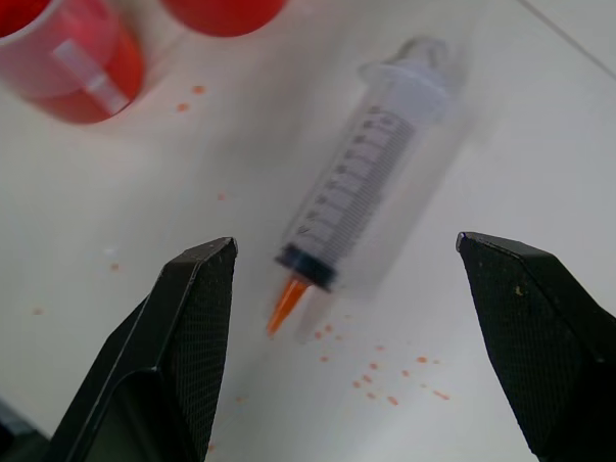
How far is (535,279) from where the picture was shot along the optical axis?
0.07 m

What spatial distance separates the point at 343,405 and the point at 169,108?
0.666 ft

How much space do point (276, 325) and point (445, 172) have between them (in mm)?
135

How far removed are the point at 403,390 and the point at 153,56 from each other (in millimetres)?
250

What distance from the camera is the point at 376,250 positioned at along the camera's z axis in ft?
0.77

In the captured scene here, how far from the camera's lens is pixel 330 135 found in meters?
0.24

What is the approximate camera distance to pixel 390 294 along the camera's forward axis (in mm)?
234

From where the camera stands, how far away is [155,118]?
0.24m

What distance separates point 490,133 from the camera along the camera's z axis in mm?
249

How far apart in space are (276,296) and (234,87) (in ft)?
0.43

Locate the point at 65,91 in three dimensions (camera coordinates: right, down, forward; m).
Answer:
(-0.121, -0.070, 0.199)

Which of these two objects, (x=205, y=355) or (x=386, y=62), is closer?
(x=205, y=355)

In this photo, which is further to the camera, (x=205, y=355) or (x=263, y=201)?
(x=263, y=201)

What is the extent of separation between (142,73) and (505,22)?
23.7 cm

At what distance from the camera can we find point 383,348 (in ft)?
0.76

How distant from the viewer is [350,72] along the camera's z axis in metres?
0.25

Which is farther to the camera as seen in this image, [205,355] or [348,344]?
[348,344]

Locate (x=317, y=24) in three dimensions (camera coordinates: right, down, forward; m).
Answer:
(0.006, -0.131, 0.255)

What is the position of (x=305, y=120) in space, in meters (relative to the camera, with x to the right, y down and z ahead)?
(-0.001, -0.067, 0.243)

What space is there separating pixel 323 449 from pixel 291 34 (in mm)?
250

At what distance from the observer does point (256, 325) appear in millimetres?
229
